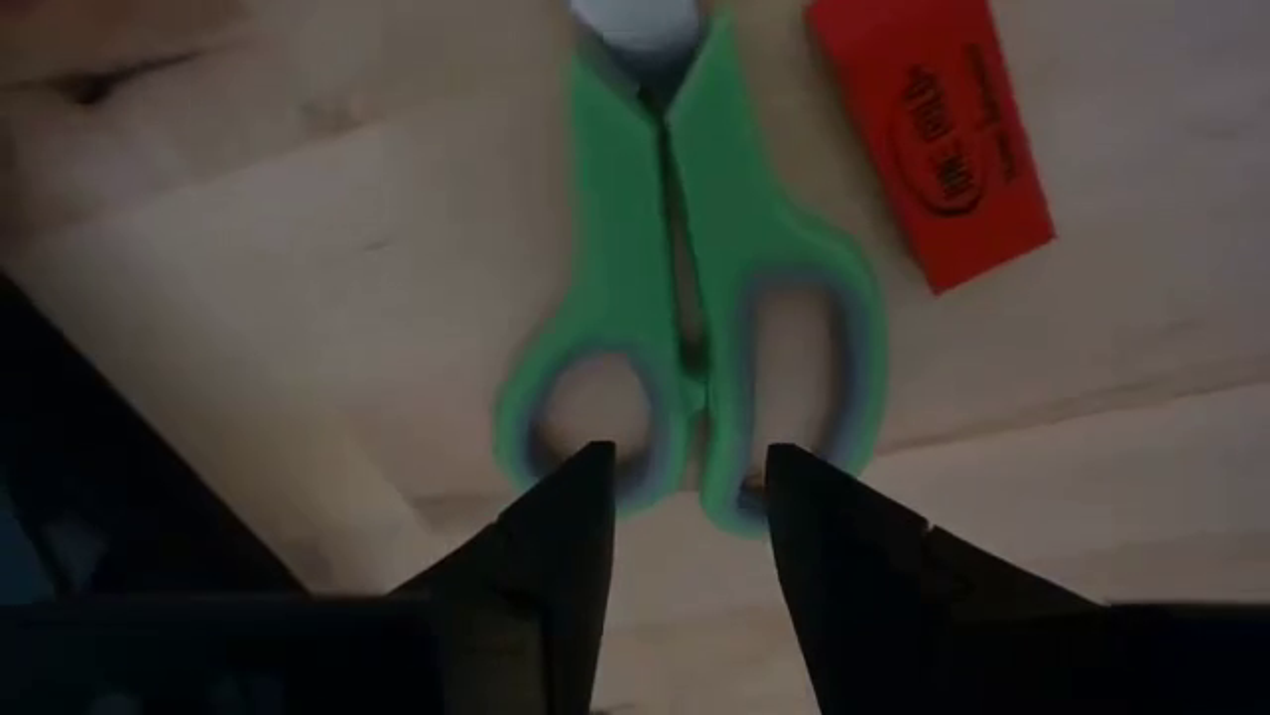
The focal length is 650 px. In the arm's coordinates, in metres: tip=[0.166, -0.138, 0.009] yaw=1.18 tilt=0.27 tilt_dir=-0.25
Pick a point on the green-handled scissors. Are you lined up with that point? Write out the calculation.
Green-handled scissors: pixel (675, 298)
Going straight down, the gripper lands at: (685, 389)
Error right in the picture ≈ -0.003 m
Error up in the picture ≈ 0.020 m
Picture right, in the arm's axes = (cos(yaw), sin(yaw)) = (cos(1.18), sin(1.18)) = (0.381, 0.925)
Picture up, in the arm's axes = (-sin(yaw), cos(yaw)) = (-0.925, 0.381)
Move = error right × picture right + error up × picture up = -0.003 × (0.381, 0.925) + 0.020 × (-0.925, 0.381) = (-0.020, 0.005) m
Goal = tip + move = (0.166, -0.138) + (-0.020, 0.005) = (0.146, -0.133) m
Distance to move = √((-0.020)² + 0.005²) = 0.021 m
Lined up (within 0.02 m)? 0.021 ≥ 0.02, so no
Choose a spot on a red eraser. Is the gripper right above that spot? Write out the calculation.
Red eraser: pixel (933, 130)
Going straight down, the gripper lands at: (685, 389)
Error right in the picture ≈ 0.036 m
Error up in the picture ≈ 0.052 m
Picture right, in the arm's axes = (cos(yaw), sin(yaw)) = (cos(1.18), sin(1.18)) = (0.381, 0.925)
Picture up, in the arm's axes = (-sin(yaw), cos(yaw)) = (-0.925, 0.381)
Move = error right × picture right + error up × picture up = 0.036 × (0.381, 0.925) + 0.052 × (-0.925, 0.381) = (-0.034, 0.053) m
Goal = tip + move = (0.166, -0.138) + (-0.034, 0.053) = (0.132, -0.085) m
Distance to move = √((-0.034)² + 0.053²) = 0.063 m
Lined up (within 0.02 m)? 0.063 ≥ 0.02, so no
